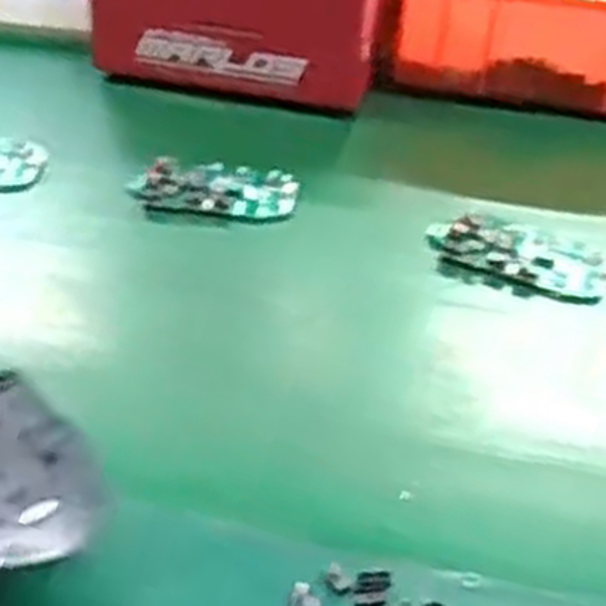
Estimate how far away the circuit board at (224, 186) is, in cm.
70.7
